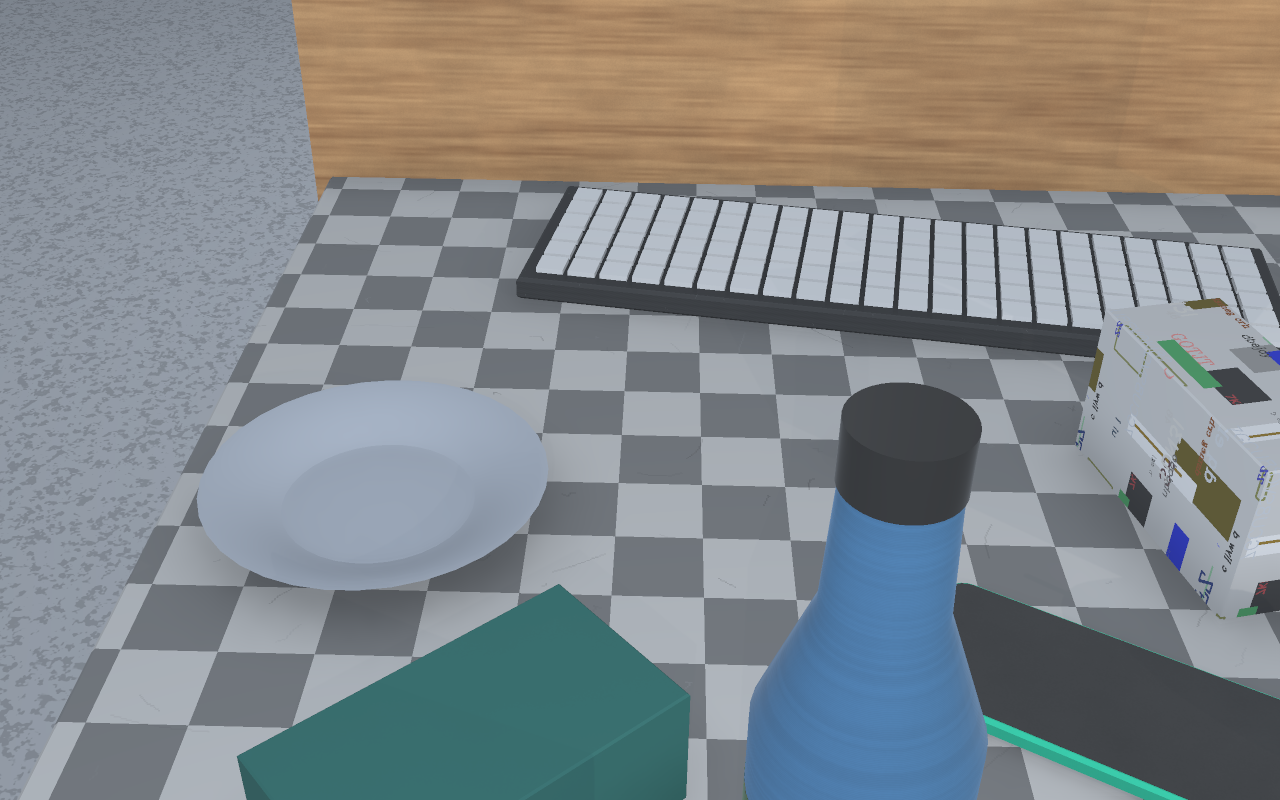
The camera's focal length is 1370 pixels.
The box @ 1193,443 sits 58.4 cm from the camera.
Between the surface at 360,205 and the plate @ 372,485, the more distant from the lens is the surface at 360,205.
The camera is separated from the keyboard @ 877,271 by 80.0 cm.
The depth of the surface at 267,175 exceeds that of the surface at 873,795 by 228.6 cm.
